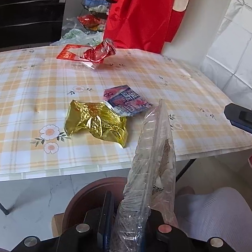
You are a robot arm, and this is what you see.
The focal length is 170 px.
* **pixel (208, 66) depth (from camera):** 92 centimetres.
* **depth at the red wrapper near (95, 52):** 52 centimetres.
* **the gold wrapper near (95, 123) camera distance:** 32 centimetres.
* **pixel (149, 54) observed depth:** 78 centimetres.
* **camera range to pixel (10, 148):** 25 centimetres.
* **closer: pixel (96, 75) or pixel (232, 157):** Pixel (96, 75).
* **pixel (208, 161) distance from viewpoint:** 106 centimetres.
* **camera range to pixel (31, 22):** 148 centimetres.
